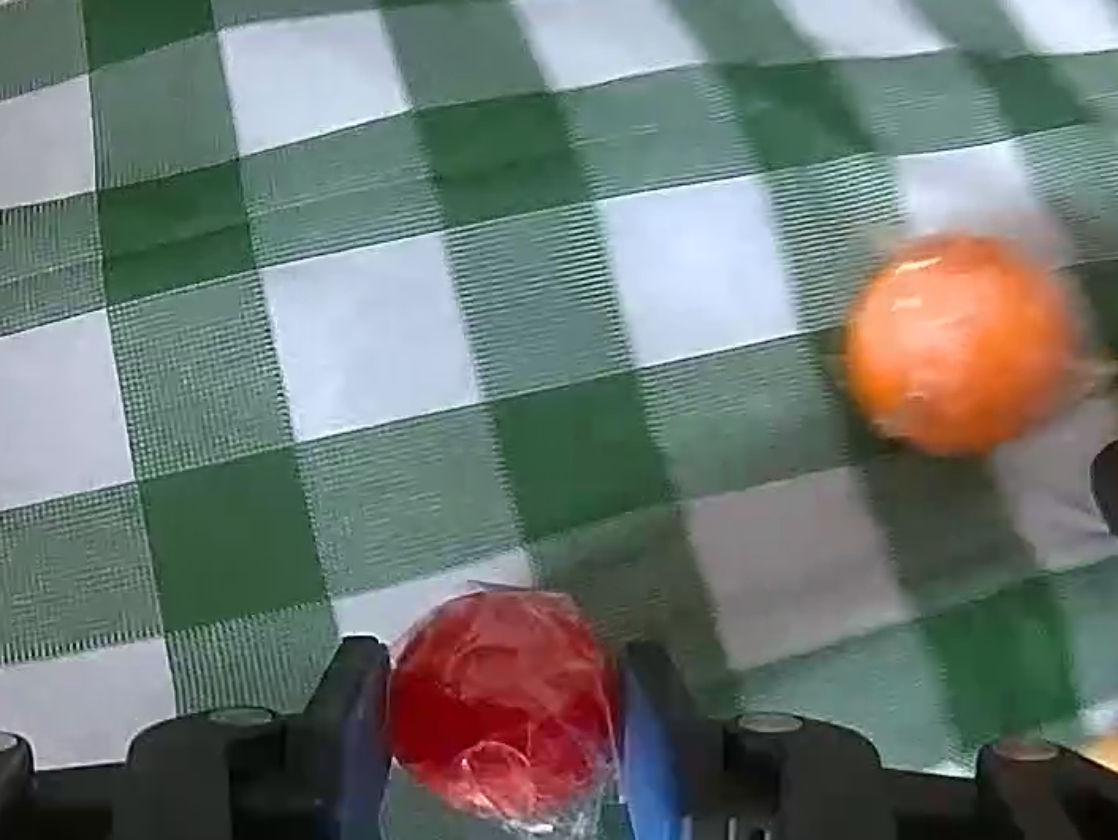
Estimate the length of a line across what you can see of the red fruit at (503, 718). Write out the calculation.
Real size: about 3.0 cm
Opposite edges: (503, 587), (503, 826)
Size in pixels = 826 - 587 = 239 px
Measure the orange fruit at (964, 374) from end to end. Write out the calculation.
Real size: about 3.7 cm
Opposite edges: (964, 233), (964, 457)
Size in pixels = 457 - 233 = 224 px
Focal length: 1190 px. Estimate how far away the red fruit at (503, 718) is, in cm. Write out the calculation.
Distance from the camera = focal length * real size / size in pixels = 1190 * 3.0 / 239 = 14.9 cm
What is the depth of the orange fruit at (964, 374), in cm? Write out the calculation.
Distance from the camera = focal length * real size / size in pixels = 1190 * 3.7 / 224 = 19.7 cm
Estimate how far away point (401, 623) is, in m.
0.179
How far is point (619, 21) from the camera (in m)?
0.233
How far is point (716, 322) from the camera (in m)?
0.204
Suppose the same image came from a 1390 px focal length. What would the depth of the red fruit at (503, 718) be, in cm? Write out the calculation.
Distance from the camera = focal length * real size / size in pixels = 1390 * 3.0 / 239 = 17.4 cm
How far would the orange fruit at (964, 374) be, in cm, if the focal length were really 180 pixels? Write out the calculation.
Distance from the camera = focal length * real size / size in pixels = 180 * 3.7 / 224 = 3.0 cm
